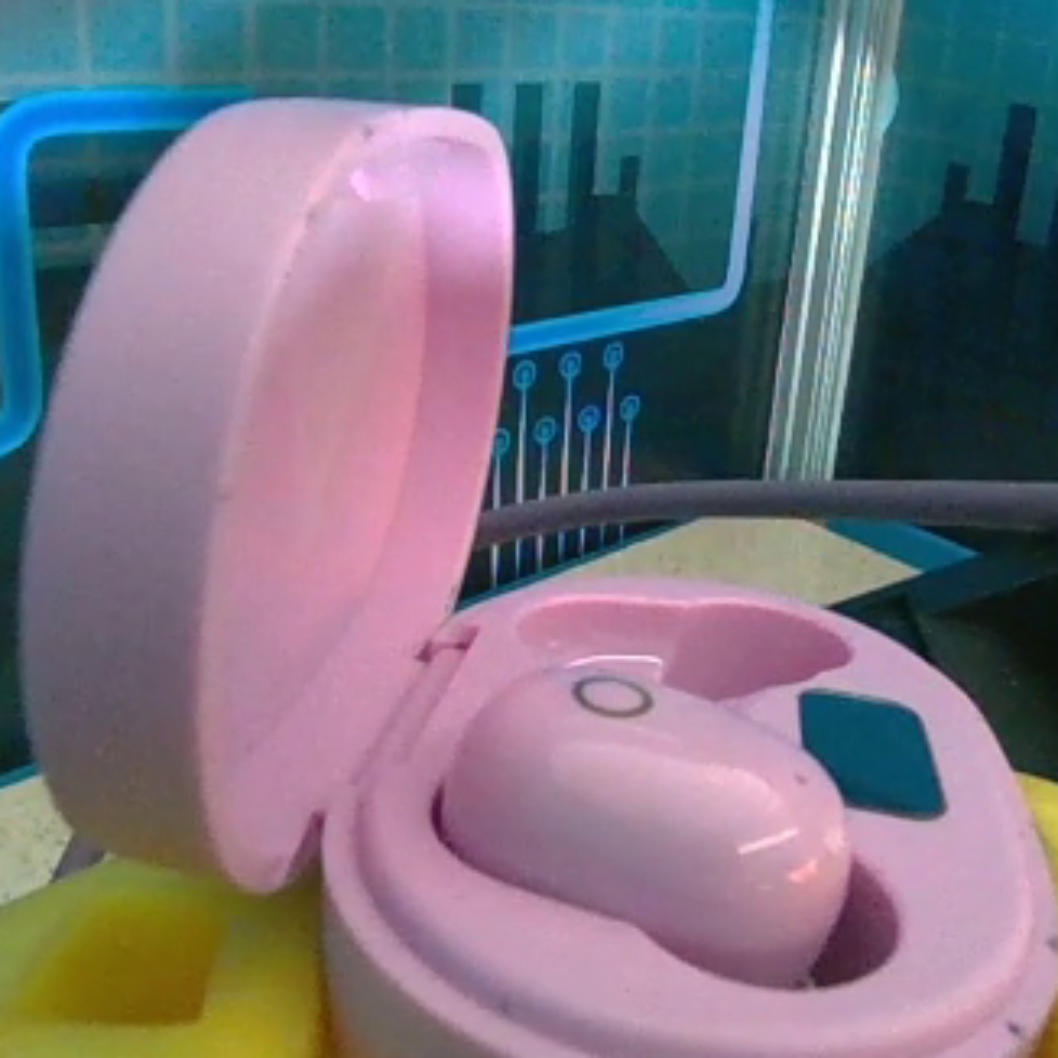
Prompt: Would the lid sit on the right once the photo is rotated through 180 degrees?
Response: yes

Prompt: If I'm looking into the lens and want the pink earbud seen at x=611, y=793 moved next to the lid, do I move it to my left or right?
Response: right

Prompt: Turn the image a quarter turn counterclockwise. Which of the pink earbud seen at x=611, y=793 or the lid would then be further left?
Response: the lid

